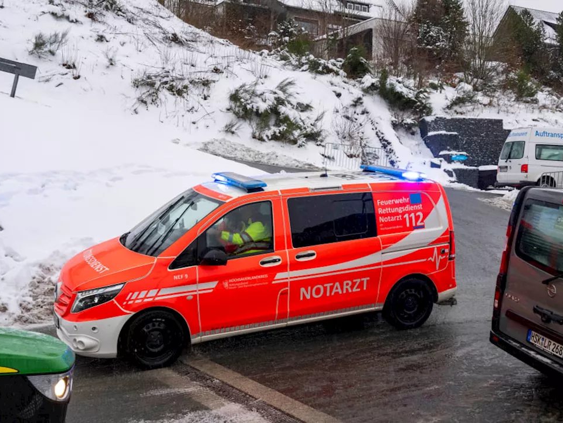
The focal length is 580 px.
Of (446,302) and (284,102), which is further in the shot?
(284,102)

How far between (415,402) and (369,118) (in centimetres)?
2251

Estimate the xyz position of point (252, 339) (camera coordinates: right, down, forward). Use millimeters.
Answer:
(-341, 1505, 6796)

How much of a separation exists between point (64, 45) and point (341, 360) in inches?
804

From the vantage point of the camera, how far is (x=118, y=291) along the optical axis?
5629mm

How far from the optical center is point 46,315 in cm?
722

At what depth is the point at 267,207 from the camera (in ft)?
20.9

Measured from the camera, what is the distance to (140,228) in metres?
6.84

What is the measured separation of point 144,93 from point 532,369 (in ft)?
62.4

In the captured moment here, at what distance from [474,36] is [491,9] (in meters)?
2.00

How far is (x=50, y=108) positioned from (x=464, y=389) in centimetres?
1373

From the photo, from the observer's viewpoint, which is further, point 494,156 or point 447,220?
point 494,156

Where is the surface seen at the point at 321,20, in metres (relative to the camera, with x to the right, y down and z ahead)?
(2.55, -12.27, 37.26)

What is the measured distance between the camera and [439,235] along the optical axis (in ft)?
23.5

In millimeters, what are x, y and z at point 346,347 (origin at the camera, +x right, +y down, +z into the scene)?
(744, 1544, 6569)

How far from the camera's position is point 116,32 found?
25.1 meters

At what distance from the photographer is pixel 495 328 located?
229 inches

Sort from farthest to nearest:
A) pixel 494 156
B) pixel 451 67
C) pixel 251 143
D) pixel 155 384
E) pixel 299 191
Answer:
pixel 451 67 → pixel 494 156 → pixel 251 143 → pixel 299 191 → pixel 155 384

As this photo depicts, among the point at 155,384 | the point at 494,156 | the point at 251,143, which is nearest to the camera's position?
the point at 155,384

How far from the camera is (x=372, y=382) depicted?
563cm

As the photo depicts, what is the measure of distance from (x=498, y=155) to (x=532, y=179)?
28.5ft

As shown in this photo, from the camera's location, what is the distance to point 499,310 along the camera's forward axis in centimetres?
577
